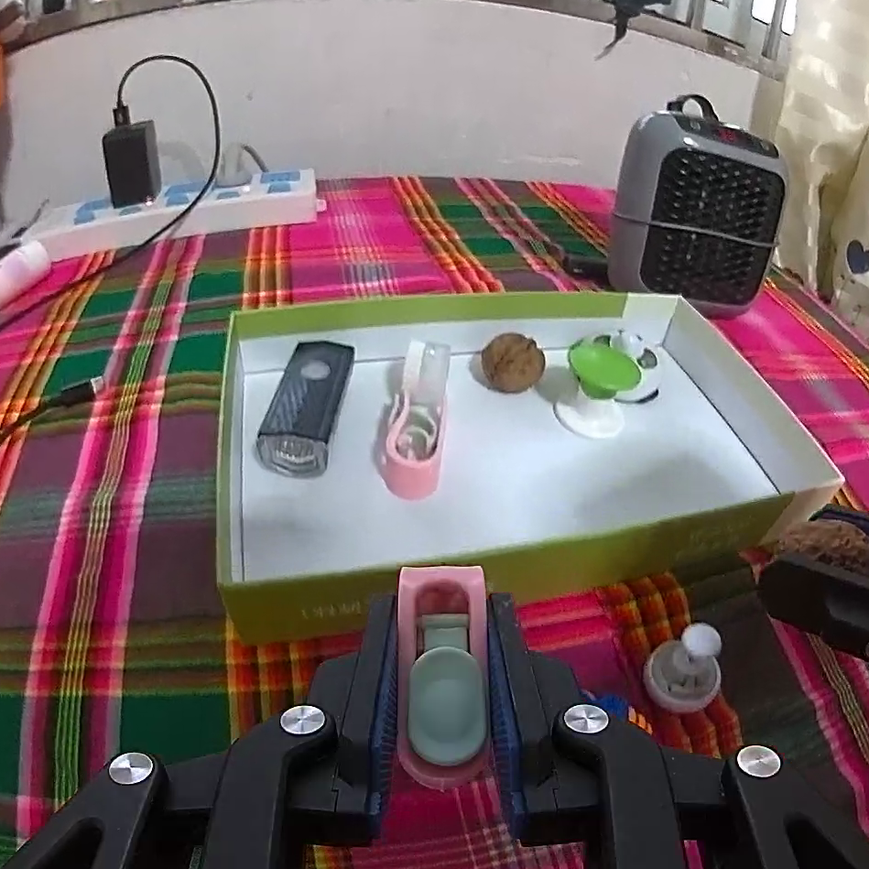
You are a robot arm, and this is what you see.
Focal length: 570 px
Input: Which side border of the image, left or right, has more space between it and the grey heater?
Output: left
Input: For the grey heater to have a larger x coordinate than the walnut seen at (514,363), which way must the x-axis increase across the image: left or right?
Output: right
